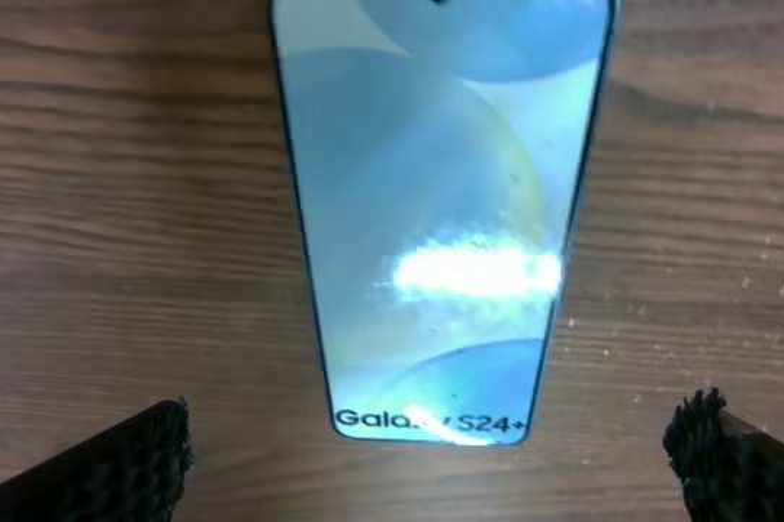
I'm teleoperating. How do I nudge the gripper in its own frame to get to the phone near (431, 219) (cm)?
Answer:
right: 0.4 centimetres, then up: 2.7 centimetres, then forward: 4.6 centimetres
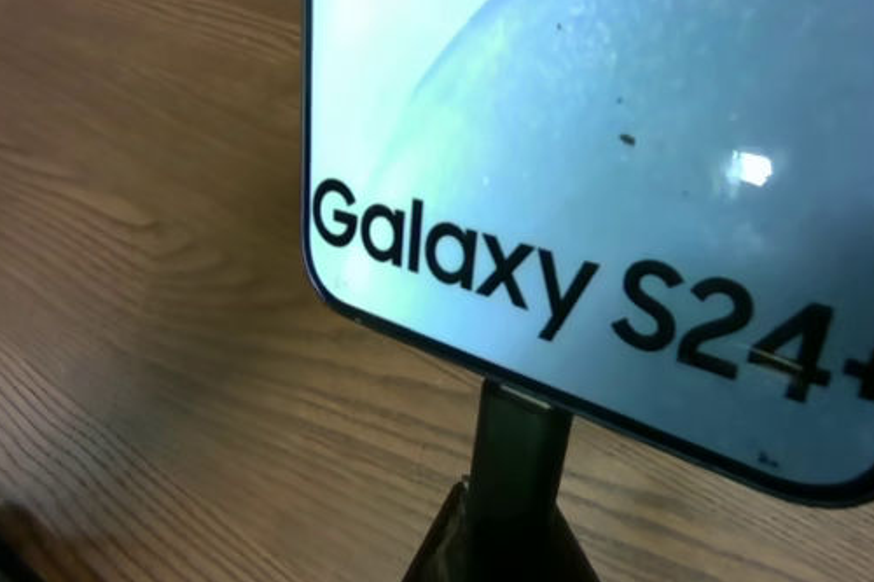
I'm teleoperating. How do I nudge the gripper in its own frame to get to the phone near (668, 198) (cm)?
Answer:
right: 1.4 centimetres, then up: 5.8 centimetres, then back: 2.0 centimetres
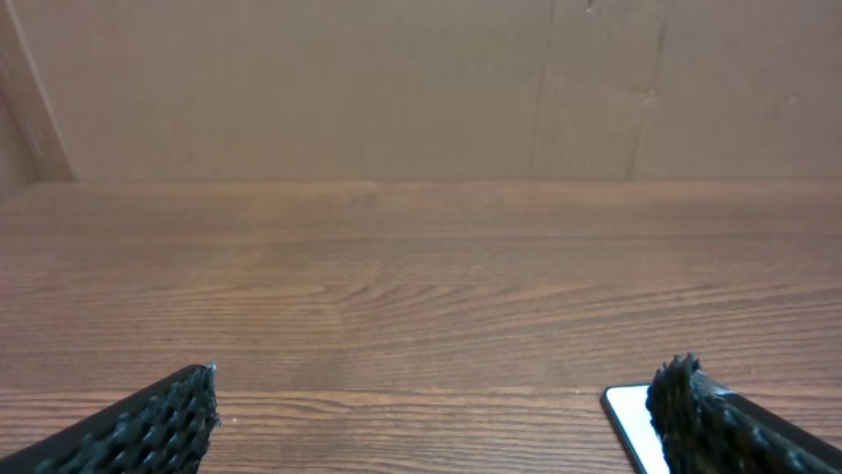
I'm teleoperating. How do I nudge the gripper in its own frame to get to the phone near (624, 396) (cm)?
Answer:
right: 13.5 centimetres, then down: 14.8 centimetres, then forward: 13.7 centimetres
